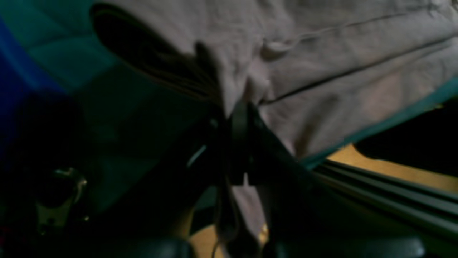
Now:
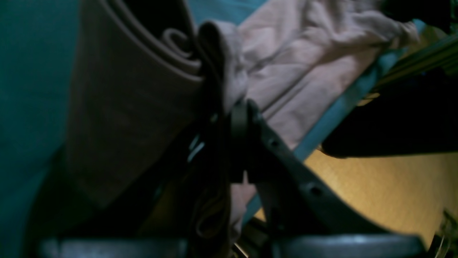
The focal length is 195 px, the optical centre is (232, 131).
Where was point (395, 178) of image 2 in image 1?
hidden
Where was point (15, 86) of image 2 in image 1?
out of view
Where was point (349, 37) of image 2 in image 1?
out of view
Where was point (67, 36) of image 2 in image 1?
out of view
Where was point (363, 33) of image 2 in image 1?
out of view
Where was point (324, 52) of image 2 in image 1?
out of view
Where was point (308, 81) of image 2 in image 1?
out of view
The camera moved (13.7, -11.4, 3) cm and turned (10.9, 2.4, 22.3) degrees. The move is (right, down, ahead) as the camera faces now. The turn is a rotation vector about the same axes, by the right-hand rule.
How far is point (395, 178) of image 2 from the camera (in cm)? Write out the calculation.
Same point in image 1: hidden, so can't triangulate
Depth by eye ≈ 133.6 cm
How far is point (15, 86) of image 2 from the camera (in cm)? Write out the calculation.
Same point in image 1: out of view, so can't triangulate
Depth by eye ≈ 17.6 cm
